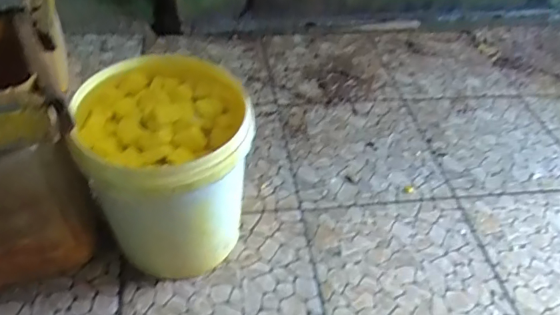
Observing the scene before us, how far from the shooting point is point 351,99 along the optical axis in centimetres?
141.5

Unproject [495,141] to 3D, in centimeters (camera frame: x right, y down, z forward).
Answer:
(61.5, -4.7, 129.6)

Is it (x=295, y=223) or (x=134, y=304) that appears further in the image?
(x=295, y=223)

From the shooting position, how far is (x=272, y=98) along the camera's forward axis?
134.3 cm

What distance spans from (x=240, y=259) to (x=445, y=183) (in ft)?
1.85

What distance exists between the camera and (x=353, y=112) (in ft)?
4.46

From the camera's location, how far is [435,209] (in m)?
1.10

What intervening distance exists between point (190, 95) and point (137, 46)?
0.64 m

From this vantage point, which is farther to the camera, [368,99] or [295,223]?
[368,99]

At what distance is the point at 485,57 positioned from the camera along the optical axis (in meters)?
1.64

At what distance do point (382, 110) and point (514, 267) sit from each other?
56.7cm

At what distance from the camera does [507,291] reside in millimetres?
961

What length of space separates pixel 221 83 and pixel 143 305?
46.2 centimetres

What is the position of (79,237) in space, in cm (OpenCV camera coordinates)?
(-40.2, 16.1, 90.8)

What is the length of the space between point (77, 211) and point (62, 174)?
0.12m

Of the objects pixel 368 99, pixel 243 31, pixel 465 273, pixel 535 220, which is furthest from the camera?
pixel 243 31

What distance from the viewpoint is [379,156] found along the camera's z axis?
4.049 feet

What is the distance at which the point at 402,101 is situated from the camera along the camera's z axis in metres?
1.40

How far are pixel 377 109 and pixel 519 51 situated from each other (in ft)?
2.18

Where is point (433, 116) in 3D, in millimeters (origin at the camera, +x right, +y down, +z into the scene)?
(455, -121, 1347)

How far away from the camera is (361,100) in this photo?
1.39 metres

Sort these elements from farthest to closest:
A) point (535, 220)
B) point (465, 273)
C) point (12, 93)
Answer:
1. point (535, 220)
2. point (465, 273)
3. point (12, 93)

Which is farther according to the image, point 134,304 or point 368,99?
point 368,99
